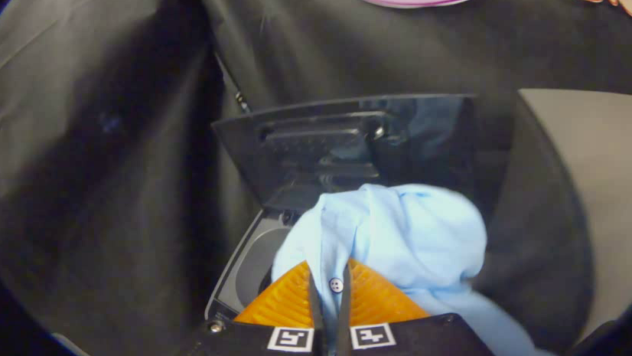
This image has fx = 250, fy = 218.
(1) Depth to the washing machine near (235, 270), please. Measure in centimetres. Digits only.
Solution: 37.2
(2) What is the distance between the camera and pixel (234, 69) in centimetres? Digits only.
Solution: 48.0
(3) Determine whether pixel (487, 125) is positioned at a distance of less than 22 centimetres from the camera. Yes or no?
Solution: no
